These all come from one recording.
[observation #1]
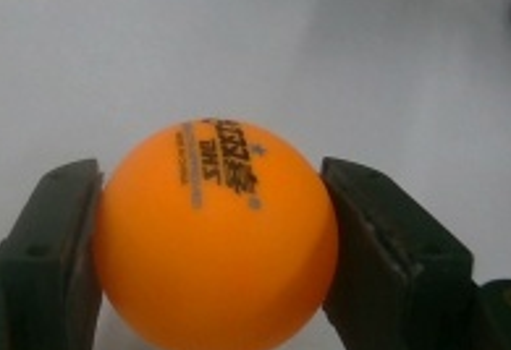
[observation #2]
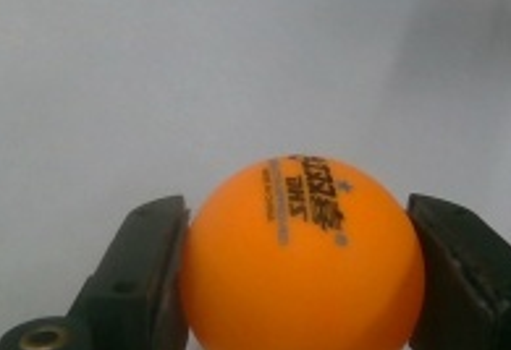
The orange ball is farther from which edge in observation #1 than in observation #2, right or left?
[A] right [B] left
[A] right
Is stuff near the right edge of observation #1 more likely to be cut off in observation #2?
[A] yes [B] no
[A] yes
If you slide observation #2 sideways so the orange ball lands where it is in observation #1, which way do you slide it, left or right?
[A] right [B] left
[B] left
